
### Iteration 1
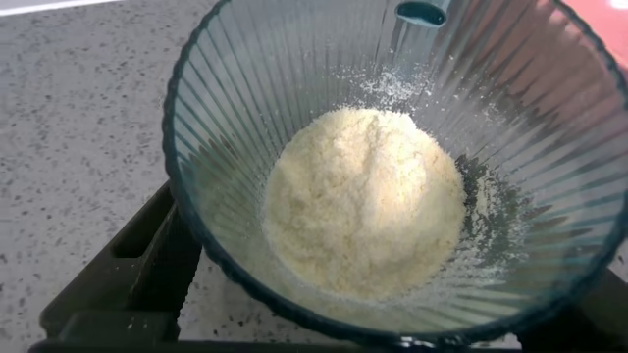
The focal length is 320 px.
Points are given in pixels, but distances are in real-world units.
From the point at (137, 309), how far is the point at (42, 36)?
23.4 cm
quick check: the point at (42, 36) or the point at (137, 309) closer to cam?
The point at (137, 309)
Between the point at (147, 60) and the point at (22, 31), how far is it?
9.7 cm

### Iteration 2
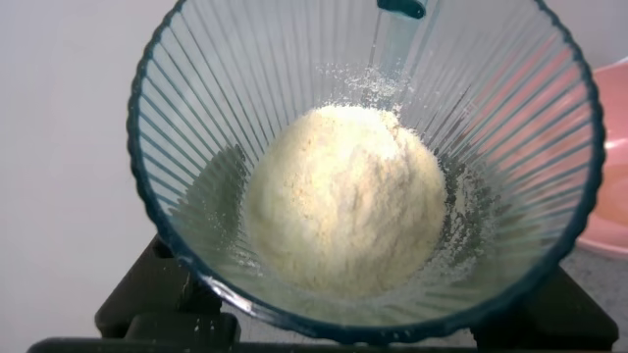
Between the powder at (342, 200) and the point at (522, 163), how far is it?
6.1 cm
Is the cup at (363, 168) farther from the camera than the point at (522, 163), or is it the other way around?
The cup at (363, 168)
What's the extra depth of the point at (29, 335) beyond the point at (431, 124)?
44.9 cm
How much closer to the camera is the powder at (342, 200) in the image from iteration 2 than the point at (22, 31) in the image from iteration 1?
8.9 cm
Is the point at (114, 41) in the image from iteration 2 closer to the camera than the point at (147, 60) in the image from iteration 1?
No
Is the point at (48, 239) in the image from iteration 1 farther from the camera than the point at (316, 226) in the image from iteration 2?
Yes
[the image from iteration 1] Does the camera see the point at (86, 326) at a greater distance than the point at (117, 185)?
No
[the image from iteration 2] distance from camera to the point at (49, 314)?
53.9 cm
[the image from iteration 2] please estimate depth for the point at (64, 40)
39.6 cm
